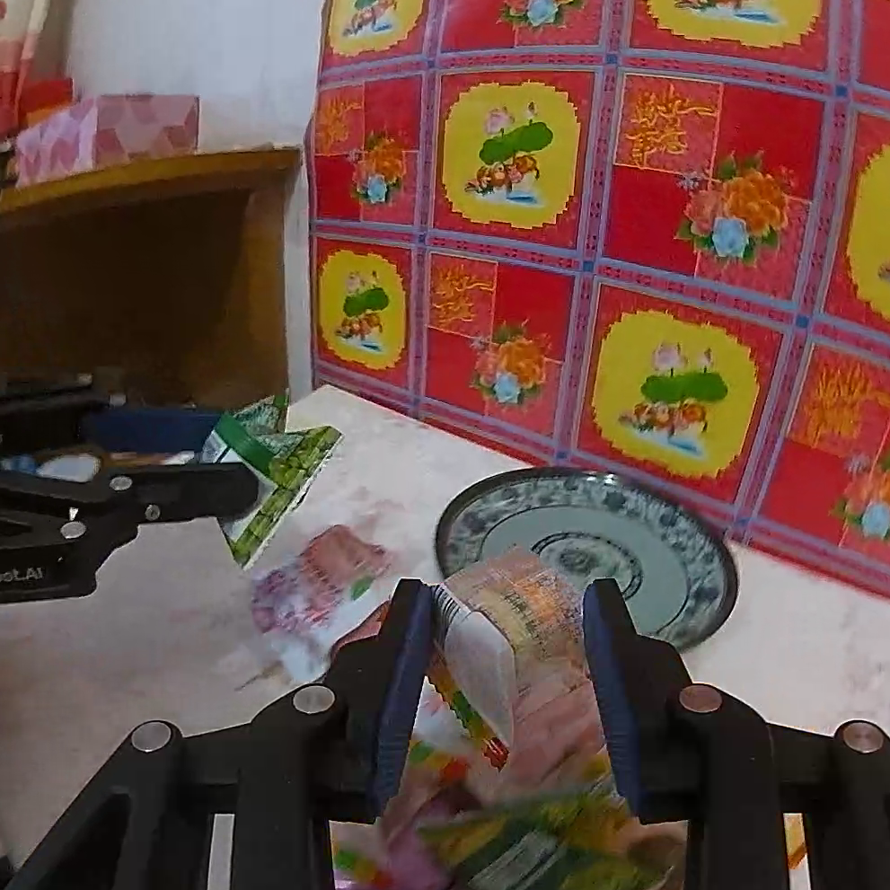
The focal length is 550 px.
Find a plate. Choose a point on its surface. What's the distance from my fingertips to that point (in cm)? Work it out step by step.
Where the fingertips would meet: at (516, 603), depth ≈ 12.9 cm
Plate: at (592, 524), depth ≈ 35.6 cm
Ahead = object depth - fingertip depth = 35.6 - 12.9 = 22.7 cm
Right of the fingertips ≈ 5.1 cm
Down from the fingertips ≈ 1.1 cm
Total distance = √(ahead² + right² + down²) = √(22.7² + 5.1² + 1.1²) = 23.3 cm
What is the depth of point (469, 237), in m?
0.40
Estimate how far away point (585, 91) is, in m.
0.31
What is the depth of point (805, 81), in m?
0.24
